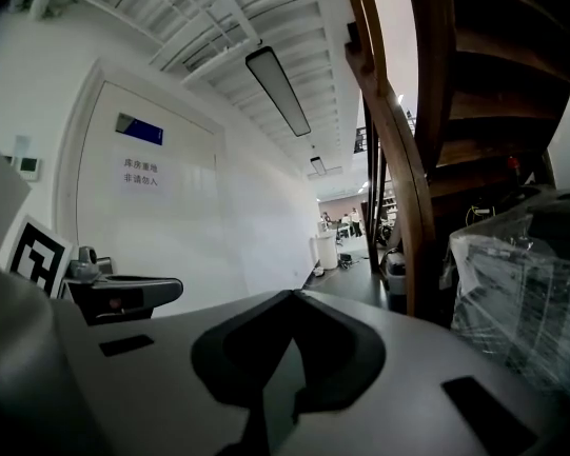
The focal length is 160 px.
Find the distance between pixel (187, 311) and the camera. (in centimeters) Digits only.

77.2

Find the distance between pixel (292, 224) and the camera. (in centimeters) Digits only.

266.1

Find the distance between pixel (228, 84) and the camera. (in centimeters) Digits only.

115.0

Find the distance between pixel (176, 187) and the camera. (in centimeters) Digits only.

82.4

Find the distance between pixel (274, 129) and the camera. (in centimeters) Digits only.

206.6

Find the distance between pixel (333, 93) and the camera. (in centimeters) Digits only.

145.0

